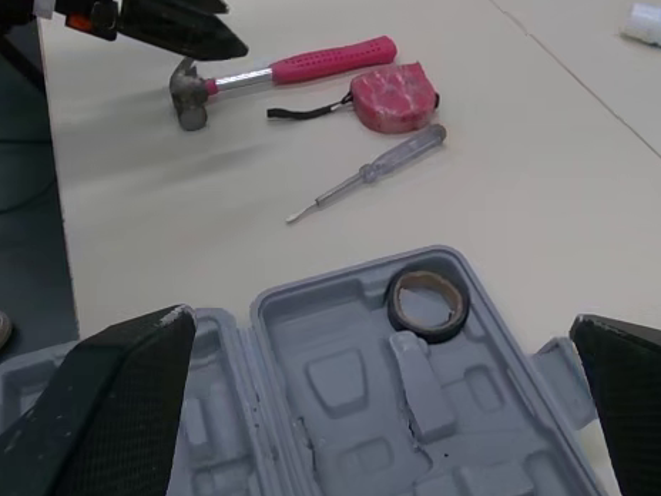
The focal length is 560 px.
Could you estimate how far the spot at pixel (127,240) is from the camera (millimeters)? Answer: Depth: 341 millimeters.
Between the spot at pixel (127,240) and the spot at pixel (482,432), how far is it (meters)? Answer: 0.233 meters
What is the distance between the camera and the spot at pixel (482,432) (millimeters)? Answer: 251 millimeters or so.
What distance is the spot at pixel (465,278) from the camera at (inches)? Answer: 11.6 inches from the camera.
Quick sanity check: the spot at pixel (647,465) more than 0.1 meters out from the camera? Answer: No.
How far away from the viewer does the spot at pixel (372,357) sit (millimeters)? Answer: Close to 281 millimeters.
